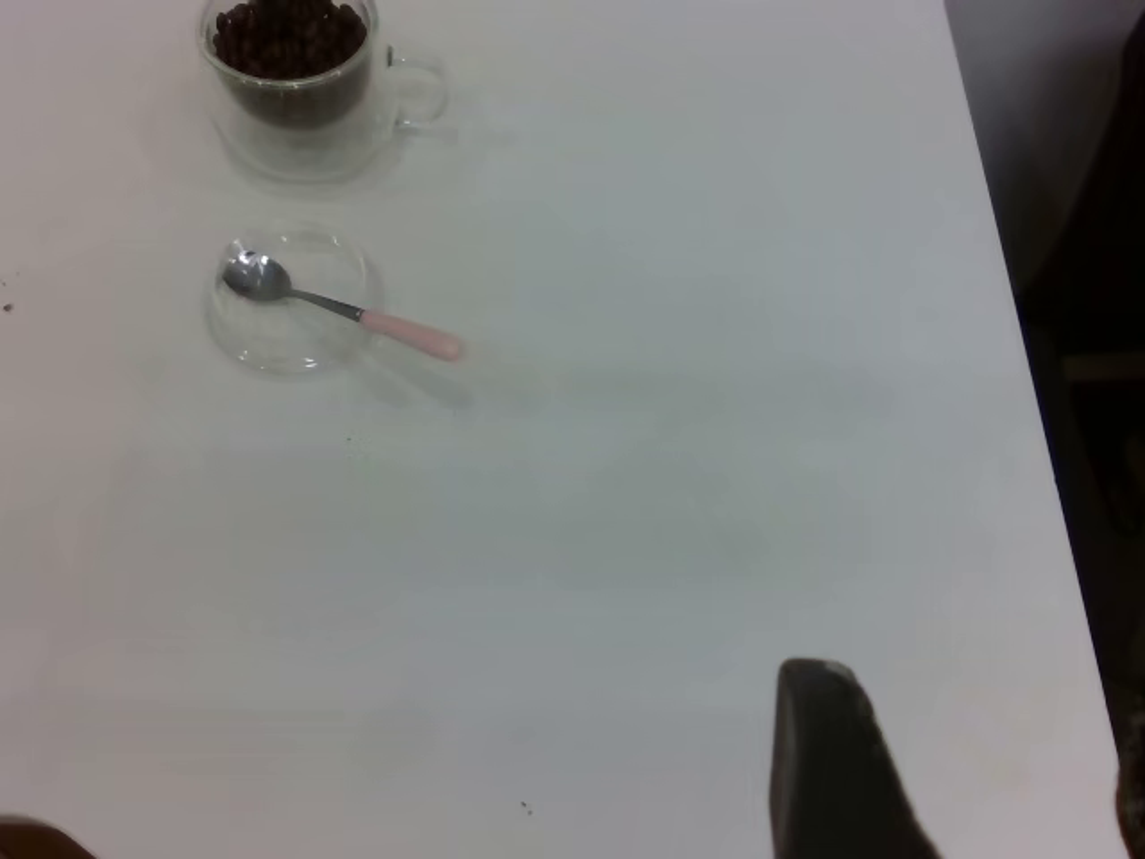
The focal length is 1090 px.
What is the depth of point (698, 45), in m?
0.655
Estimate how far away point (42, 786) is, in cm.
43.5
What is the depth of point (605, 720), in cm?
46.0
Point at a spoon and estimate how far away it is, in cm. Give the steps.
Position in the image: (253, 272)
Edge pixels: (226, 264), (453, 360)
Apparent span = √((453 − 226)² + (360 − 264)²) = 246 px
Real span ≈ 12.8 cm
Distance = focal length × real span ÷ apparent span = 1090 × 12.8 ÷ 246 = 56.7 cm
